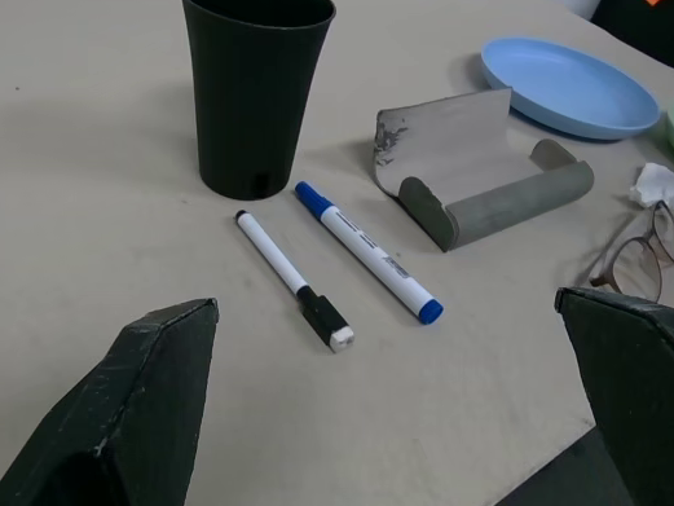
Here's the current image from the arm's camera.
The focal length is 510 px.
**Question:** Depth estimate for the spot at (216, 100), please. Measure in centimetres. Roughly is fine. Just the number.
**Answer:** 26

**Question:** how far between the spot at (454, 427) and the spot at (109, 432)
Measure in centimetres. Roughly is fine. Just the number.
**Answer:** 19

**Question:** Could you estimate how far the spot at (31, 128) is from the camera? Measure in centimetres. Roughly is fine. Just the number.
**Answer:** 30

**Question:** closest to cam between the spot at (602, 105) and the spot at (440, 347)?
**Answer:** spot at (440, 347)

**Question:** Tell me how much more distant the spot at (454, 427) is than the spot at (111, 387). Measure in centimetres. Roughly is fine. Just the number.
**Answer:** 15

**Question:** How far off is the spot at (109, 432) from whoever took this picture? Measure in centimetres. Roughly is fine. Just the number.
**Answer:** 6

